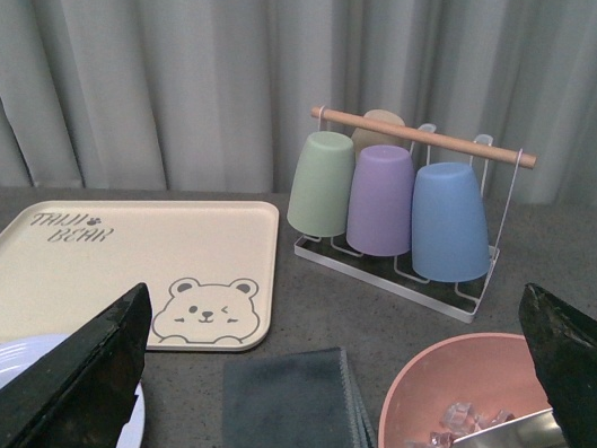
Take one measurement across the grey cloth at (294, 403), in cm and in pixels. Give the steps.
Physical span ≈ 12.0 cm
Endpoints: (224, 403), (363, 403)
Span in the image = 363 − 224 = 139 px
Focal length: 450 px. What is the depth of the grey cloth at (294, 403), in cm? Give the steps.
Distance from the camera = focal length × physical span ÷ span in the image = 450 × 12.0 ÷ 139 = 38.8 cm
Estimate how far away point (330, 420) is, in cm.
36.8
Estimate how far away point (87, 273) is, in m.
0.557
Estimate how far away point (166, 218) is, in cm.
66.8
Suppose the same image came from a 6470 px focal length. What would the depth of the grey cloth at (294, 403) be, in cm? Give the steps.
Distance from the camera = focal length × physical span ÷ span in the image = 6470 × 12.0 ÷ 139 = 558.6 cm
